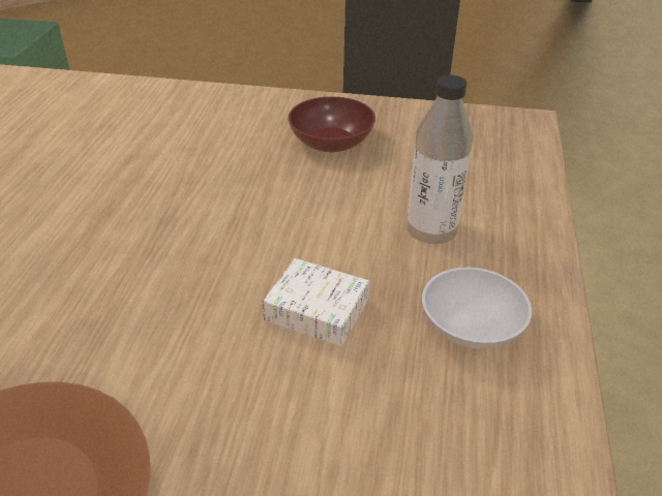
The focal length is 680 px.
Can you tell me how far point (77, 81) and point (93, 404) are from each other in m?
0.702

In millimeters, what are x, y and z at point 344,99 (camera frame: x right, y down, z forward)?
(20, -215, 980)

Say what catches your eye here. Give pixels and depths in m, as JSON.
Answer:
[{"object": "box", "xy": [317, 301], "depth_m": 0.672}, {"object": "bottle", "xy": [441, 164], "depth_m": 0.720}, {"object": "bowl", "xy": [476, 307], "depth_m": 0.703}]

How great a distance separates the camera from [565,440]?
0.586 m

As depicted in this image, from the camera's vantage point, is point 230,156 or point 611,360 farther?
point 611,360

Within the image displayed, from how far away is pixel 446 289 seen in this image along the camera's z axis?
0.709 meters

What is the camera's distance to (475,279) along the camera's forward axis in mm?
713

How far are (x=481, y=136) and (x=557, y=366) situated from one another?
42.5cm

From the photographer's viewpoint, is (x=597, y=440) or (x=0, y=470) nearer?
(x=0, y=470)

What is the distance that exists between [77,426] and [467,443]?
0.336 metres

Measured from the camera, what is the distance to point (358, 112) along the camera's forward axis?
97.5 cm

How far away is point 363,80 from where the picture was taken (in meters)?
2.472

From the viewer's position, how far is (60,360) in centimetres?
64.4

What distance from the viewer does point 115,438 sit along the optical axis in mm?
561

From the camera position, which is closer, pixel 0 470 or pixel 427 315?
pixel 0 470

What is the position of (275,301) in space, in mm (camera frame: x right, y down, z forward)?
(-55, 53, 671)

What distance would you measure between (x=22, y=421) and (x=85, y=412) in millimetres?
55

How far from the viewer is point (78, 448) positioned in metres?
0.564
